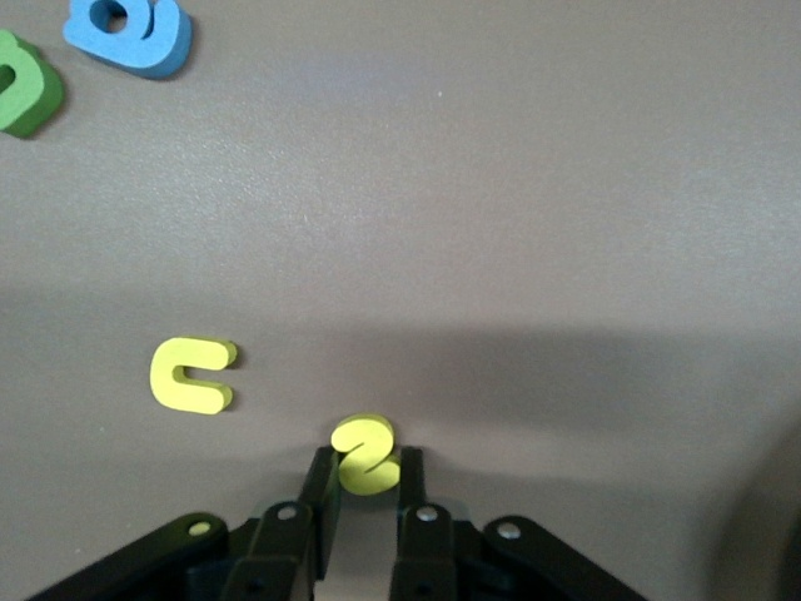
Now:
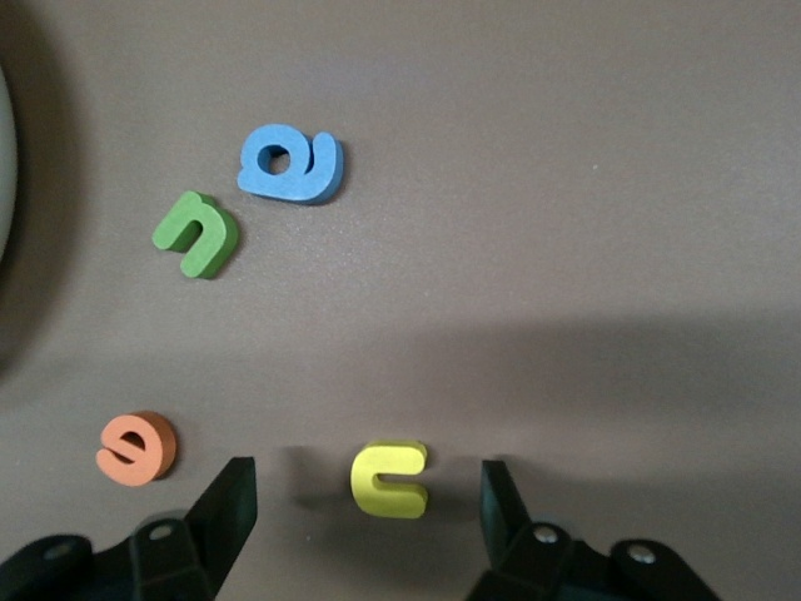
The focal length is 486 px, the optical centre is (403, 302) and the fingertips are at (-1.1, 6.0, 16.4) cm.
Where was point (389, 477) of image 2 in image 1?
[192, 371]
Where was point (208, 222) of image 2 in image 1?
[22, 70]
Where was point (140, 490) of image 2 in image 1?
out of view
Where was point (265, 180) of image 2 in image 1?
[96, 37]
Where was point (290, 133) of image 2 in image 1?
out of view
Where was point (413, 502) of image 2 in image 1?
[213, 399]
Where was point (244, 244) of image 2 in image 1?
[69, 107]
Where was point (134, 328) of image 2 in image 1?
out of view
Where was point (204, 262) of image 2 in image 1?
[13, 115]
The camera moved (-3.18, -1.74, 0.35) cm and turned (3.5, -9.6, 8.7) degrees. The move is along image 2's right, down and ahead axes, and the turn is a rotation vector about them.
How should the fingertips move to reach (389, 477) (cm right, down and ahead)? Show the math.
In image 1: (192, 371)
Lens distortion: small
Without the rotation = (192, 371) rotated by (-3.5, 9.6, -8.7) degrees = (295, 421)
Shift in x = 295 − 389 = -94 px
Pixels from centre = 295 − 403 = -108 px
Depth = (focal length × move right − pixels from centre × move ahead) / shift = (486 × (-3.18) − (-108) × 0.35) / (-94) = (-1545.48 − (-37.8)) / (-94) = -1507.68 / (-94) = 16.0 cm
Right of the camera = (x − centre x) × depth / focal length = (389 − 403) × 16.0 / 486 = -0.5 cm
Down from the camera = (y − centre y) × depth / focal length = (477 − 302) × 16.0 / 486 = 5.8 cm
Offset = (right, down, depth) − fingertips = (-0.5, 5.8, 16.0) − (-1.1, 6.0, 16.4) = (0.6, -0.2, -0.4) cm
Between the fingers? yes
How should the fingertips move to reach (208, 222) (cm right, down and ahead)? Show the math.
In image 1: (22, 70)
Lens distortion: small
Without the rotation = (22, 70) rotated by (-3.5, 9.6, -8.7) degrees = (122, 174)
Shift in x = 122 − 208 = -86 px
Pixels from centre = 122 − 403 = -281 px
Depth = (focal length × move right − pixels from centre × move ahead) / shift = (486 × (-3.18) − (-281) × 0.35) / (-86) = (-1545.48 − (-98.35)) / (-86) = -1447.13 / (-86) = 16.8 cm
Right of the camera = (x − centre x) × depth / focal length = (208 − 403) × 16.8 / 486 = -6.7 cm
Down from the camera = (y − centre y) × depth / focal length = (222 − 302) × 16.8 / 486 = -2.8 cm
Offset = (right, down, depth) − fingertips = (-6.7, -2.8, 16.8) − (-1.1, 6.0, 16.4) = (-5.6, -8.8, 0.4) cm
Between the fingers? no
